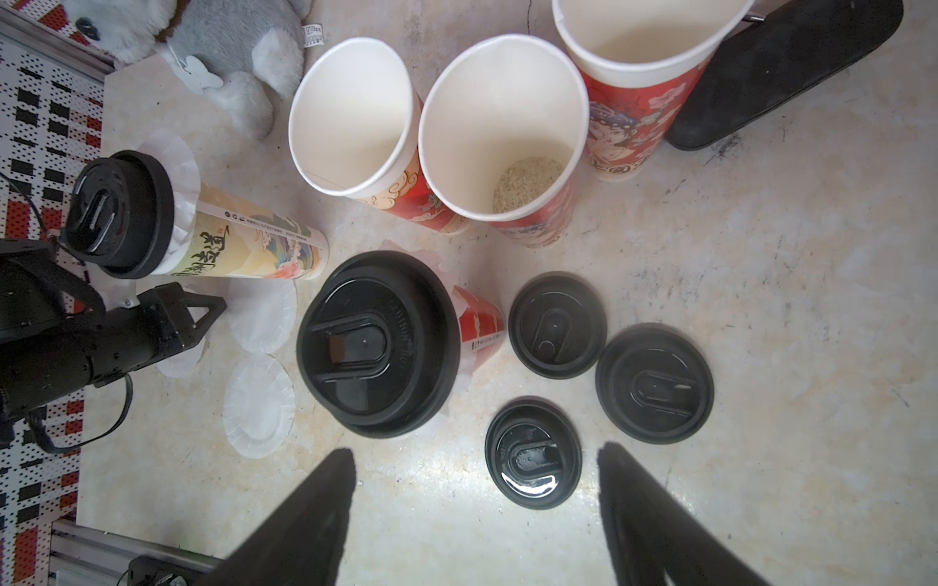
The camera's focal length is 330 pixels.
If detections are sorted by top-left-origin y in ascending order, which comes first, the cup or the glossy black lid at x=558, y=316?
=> the cup
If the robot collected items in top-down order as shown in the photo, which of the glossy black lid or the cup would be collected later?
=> the glossy black lid
